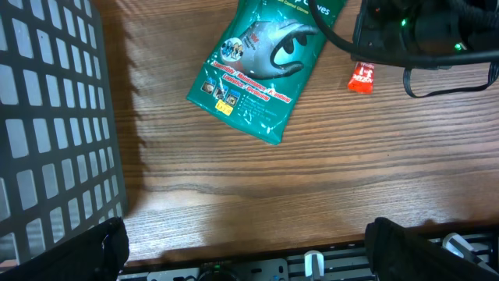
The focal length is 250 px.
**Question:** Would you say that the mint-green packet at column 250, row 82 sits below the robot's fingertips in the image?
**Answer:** No.

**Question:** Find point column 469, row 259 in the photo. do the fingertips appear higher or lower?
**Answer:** In the photo, the fingertips appear higher than point column 469, row 259.

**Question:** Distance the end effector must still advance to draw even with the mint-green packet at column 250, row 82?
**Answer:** Around 10.4 inches to go.

